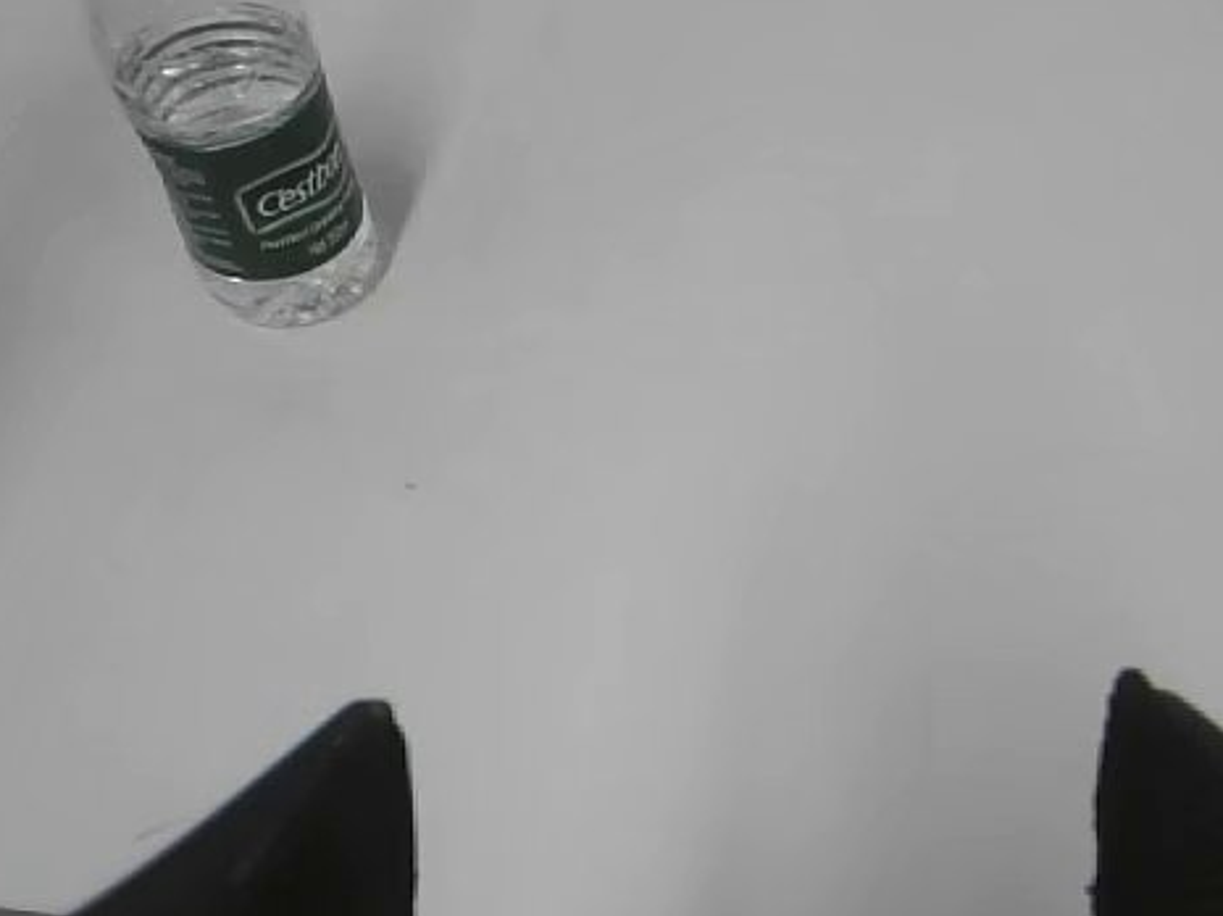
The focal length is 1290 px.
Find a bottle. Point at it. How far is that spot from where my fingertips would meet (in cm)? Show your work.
Where the fingertips would meet: pixel (756, 781), depth ~ 12.1 cm
Bottle: pixel (238, 151), depth ~ 36.7 cm
Ahead = object depth - fingertip depth = 36.7 - 12.1 = 24.6 cm
Right of the fingertips ~ -14.9 cm
Down from the fingertips ~ -12.7 cm
Distance = sqrt(ahead**2 + right**2 + down**2) = sqrt(24.6**2 + (-14.9)**2 + (-12.7)**2) = 31.4 cm
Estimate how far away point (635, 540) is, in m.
0.383
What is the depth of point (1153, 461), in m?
0.402
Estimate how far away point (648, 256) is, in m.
0.450
